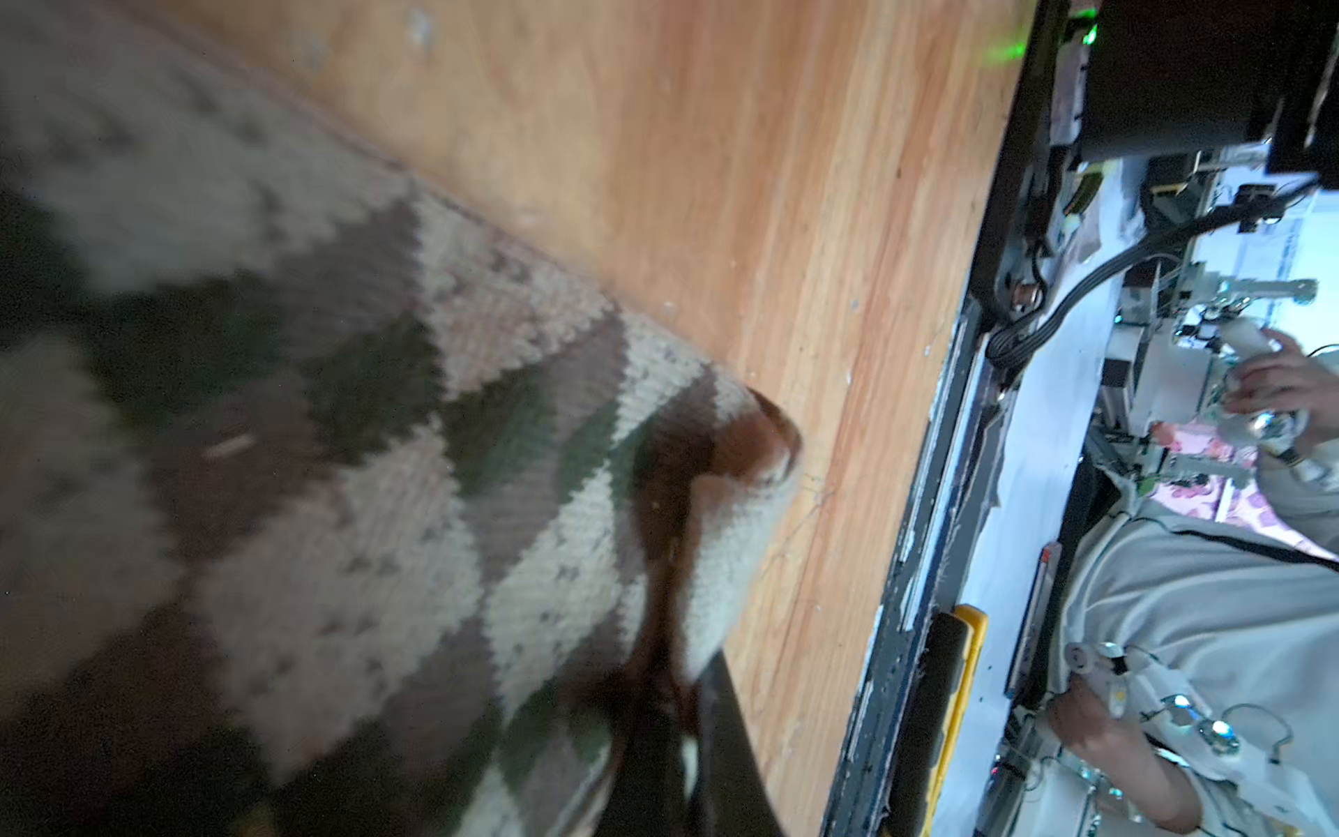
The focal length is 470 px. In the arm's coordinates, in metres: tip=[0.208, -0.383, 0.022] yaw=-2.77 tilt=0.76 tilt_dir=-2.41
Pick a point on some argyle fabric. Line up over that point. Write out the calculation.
Argyle fabric: at (411, 660)
Spot straight below the gripper: (662, 662)
Error right in the picture ≈ -0.043 m
Error up in the picture ≈ 0.027 m
Picture right, in the arm's axes = (cos(yaw), sin(yaw)) = (cos(-2.77), sin(-2.77)) = (-0.932, -0.363)
Picture up, in the arm's axes = (-sin(yaw), cos(yaw)) = (0.363, -0.932)
Move = error right × picture right + error up × picture up = -0.043 × (-0.932, -0.363) + 0.027 × (0.363, -0.932) = (0.050, -0.010) m
Goal = tip + move = (0.208, -0.383) + (0.050, -0.010) = (0.258, -0.393) m
Distance to move = √(0.050² + (-0.010)²) = 0.051 m
Lined up before the move (within 0.02 m)? 0.051 ≥ 0.02, so no
